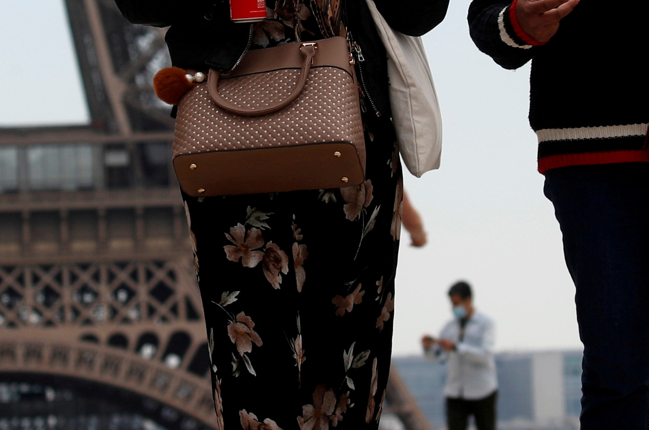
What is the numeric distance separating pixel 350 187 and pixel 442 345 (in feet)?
32.6

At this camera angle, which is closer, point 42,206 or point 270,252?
point 270,252

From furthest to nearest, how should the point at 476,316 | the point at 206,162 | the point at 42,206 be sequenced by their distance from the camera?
1. the point at 42,206
2. the point at 476,316
3. the point at 206,162

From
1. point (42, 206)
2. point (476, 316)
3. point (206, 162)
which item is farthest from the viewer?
point (42, 206)

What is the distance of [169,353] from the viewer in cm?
3207

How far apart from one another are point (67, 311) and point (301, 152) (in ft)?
94.1

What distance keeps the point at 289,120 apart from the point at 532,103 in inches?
32.1

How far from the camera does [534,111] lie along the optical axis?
459 centimetres

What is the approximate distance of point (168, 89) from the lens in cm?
419

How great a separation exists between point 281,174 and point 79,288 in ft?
96.2

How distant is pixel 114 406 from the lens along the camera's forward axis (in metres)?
40.7

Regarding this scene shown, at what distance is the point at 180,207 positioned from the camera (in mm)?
31471

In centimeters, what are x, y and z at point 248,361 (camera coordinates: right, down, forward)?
(-16, 31, 427)

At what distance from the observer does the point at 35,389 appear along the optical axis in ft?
146

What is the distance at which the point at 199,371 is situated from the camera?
31.2 meters

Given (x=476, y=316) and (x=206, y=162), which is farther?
(x=476, y=316)

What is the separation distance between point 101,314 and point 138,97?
4.32m

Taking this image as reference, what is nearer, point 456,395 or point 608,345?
point 608,345

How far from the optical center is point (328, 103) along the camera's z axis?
4016 millimetres

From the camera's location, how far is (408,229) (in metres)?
10.8

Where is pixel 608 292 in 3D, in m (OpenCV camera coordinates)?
(0.63, 0.17, 4.45)

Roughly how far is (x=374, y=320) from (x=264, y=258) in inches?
11.8

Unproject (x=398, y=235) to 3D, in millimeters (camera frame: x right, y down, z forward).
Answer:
(161, 45, 4381)
